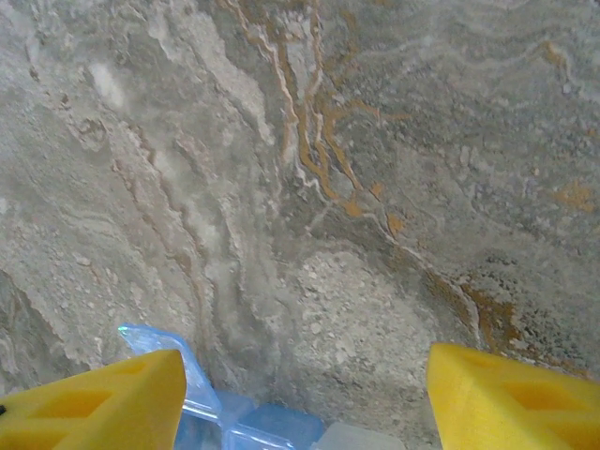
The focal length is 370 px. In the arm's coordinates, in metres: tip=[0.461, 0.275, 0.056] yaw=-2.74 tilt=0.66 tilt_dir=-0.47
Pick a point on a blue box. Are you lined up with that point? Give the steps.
Blue box: at (216, 412)
Spot straight below the gripper: (351, 332)
Offset right in the image ≈ -0.042 m
Offset up in the image ≈ -0.027 m
Image right, in the arm's axes = (cos(yaw), sin(yaw)) = (cos(-2.74), sin(-2.74)) = (-0.920, -0.391)
Image up, in the arm's axes = (-sin(yaw), cos(yaw)) = (0.391, -0.920)
Move = offset right × image right + offset up × image up = -0.042 × (-0.920, -0.391) + (-0.027) × (0.391, -0.920) = (0.028, 0.041) m
New position = tip + move = (0.461, 0.275) + (0.028, 0.041) = (0.489, 0.316) m
Distance to move = √(0.028² + 0.041²) = 0.050 m
Lined up (within 0.02 m)? 0.050 ≥ 0.02, so no
